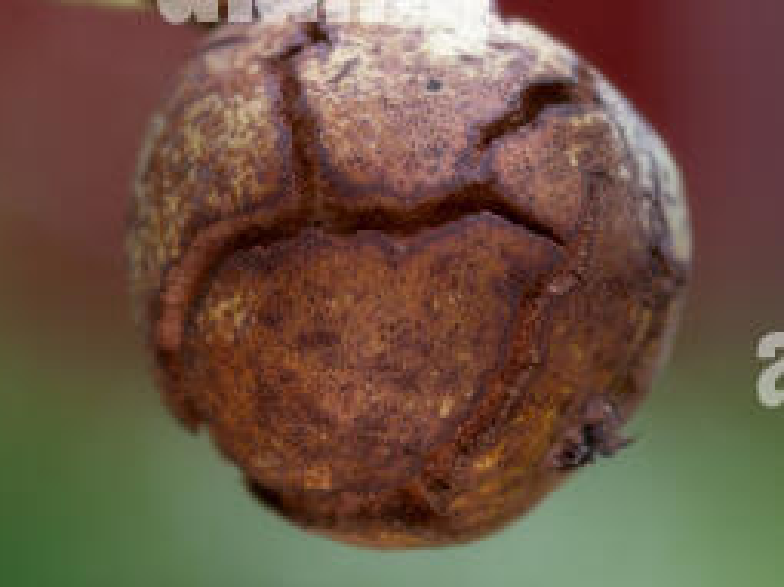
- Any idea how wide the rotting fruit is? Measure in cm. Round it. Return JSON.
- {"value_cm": 5}
